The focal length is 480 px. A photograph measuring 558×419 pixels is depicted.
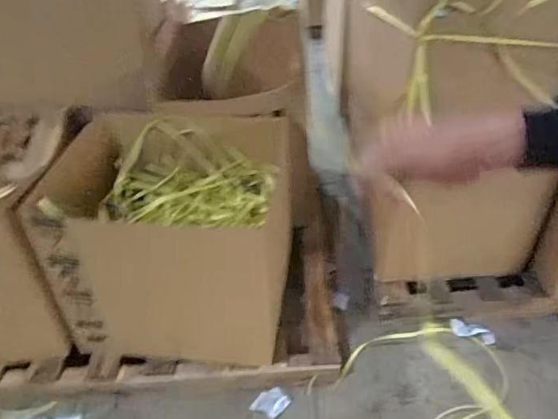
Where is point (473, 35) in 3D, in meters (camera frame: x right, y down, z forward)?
(0.489, -0.436, 1.198)

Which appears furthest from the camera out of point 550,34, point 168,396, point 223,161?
point 223,161

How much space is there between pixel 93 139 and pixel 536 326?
169.8 centimetres

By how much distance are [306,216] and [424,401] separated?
0.840m

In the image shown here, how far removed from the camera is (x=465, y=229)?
1.720 m

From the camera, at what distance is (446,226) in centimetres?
172.2

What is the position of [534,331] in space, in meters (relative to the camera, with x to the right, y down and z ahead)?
(0.938, 0.448, 1.749)

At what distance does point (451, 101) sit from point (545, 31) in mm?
283

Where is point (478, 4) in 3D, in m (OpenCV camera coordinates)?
(0.480, -0.492, 1.146)

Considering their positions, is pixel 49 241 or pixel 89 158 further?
pixel 89 158

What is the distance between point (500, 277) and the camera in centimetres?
176.0

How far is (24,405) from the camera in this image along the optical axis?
146.0 cm

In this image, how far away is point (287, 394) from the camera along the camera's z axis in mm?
1485

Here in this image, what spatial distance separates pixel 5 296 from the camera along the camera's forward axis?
138.2 cm

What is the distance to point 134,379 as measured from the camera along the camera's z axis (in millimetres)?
1442

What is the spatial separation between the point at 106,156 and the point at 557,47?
1.386 metres

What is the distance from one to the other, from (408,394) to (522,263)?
67.4 centimetres

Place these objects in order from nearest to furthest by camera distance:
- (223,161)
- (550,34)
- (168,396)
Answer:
(550,34)
(168,396)
(223,161)

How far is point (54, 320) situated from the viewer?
55.51 inches

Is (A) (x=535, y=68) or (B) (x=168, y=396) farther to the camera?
(B) (x=168, y=396)

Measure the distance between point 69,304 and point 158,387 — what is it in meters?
0.370

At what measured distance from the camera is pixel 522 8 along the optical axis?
1.150m

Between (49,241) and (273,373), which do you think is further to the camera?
(273,373)
